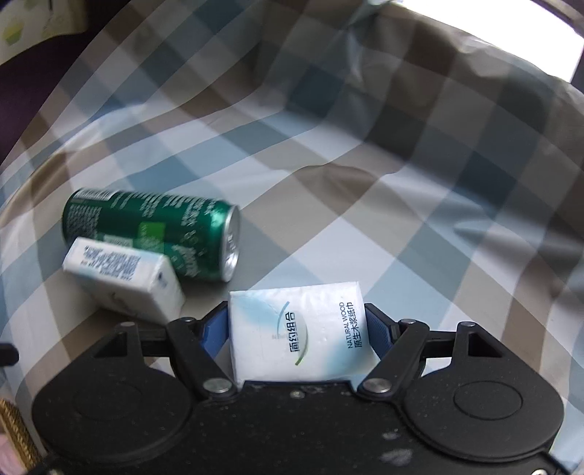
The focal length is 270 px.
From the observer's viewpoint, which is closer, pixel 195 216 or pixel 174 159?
pixel 195 216

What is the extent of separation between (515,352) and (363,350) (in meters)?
0.186

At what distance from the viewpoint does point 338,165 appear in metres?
0.291

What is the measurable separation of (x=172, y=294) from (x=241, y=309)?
6.1cm

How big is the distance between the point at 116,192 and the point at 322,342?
0.174 m

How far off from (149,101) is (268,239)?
0.349 metres

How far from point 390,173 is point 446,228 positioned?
8.6 centimetres

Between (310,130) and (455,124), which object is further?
(310,130)

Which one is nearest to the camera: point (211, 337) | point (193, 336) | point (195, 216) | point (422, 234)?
point (193, 336)

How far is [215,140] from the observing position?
30.8cm

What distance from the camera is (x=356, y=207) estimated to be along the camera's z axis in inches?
10.01

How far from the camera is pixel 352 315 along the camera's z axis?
0.126 m

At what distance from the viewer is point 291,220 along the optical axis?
237mm

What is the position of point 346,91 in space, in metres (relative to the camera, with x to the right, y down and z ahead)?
(0.063, -0.195, 0.319)

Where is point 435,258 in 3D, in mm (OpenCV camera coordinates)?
(127, 17, 232)

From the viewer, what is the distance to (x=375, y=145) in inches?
12.69

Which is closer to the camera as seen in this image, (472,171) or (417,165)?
(472,171)

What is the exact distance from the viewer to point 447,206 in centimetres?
26.0

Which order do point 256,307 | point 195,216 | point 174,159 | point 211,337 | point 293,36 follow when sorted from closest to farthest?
point 211,337 → point 256,307 → point 195,216 → point 174,159 → point 293,36

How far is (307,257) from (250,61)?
1.120 feet

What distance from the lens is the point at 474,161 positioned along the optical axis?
256 millimetres

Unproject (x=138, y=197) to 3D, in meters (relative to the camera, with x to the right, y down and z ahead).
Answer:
(-0.112, -0.030, 0.166)

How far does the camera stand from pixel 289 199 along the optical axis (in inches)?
9.80
